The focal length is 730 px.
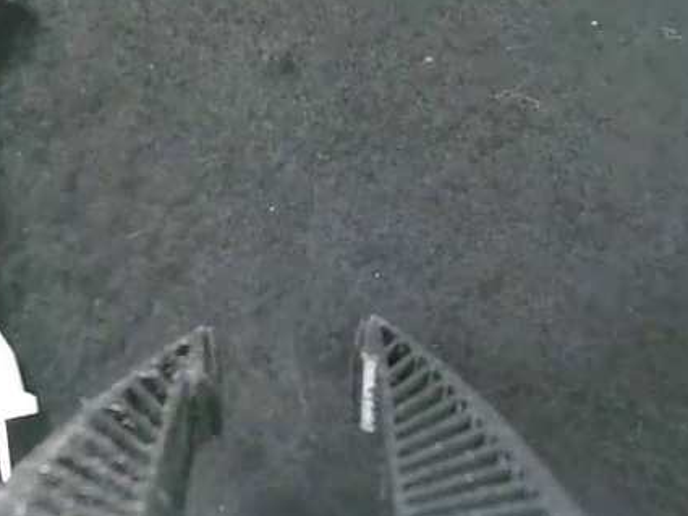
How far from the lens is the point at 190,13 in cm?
17.6

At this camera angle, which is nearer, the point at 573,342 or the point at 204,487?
the point at 204,487

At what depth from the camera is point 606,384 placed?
0.17 meters

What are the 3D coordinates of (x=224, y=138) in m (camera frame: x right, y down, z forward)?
(-0.028, -0.028, 0.169)

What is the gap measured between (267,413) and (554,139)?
0.314ft

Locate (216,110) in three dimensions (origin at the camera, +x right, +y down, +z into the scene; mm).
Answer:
(-30, -35, 170)

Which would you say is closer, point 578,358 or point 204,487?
point 204,487

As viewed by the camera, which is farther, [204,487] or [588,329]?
[588,329]

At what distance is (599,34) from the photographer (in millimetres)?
195

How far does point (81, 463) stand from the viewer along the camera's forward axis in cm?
9.0

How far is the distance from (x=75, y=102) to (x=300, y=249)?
0.06 meters

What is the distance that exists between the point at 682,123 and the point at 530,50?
1.64 inches

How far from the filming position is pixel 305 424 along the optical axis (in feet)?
0.50

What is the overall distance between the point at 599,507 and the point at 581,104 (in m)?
0.10

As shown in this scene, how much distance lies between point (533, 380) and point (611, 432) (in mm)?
19

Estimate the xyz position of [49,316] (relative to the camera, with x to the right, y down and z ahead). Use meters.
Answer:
(-0.062, 0.012, 0.150)

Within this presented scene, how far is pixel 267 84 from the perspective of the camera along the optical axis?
0.17 m

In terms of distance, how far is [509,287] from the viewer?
170mm

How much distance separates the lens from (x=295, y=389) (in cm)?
15.5

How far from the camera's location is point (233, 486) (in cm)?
14.8

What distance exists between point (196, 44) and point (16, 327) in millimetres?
78
